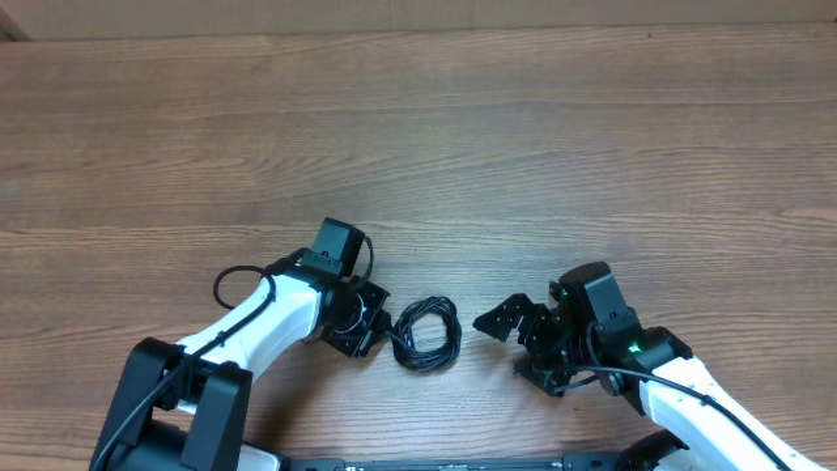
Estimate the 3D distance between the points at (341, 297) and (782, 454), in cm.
44.8
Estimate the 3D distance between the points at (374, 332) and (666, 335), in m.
0.368
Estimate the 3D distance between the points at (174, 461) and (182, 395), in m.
0.055
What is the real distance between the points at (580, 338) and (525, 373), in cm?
15.5
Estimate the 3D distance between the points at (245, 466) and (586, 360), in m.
0.394
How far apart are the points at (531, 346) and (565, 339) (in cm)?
4.3
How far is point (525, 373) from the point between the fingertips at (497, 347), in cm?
5.3
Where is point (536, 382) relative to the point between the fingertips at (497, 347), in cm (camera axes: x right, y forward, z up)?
5.0, -2.7, -4.3
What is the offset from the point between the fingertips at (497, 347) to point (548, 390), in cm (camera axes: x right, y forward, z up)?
6.2, -4.7, -4.9
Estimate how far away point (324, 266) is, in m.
0.711
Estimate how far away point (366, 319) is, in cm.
79.1
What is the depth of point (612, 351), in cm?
62.3
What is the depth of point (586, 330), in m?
0.709
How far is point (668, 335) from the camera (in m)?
0.617
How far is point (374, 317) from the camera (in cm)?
79.6
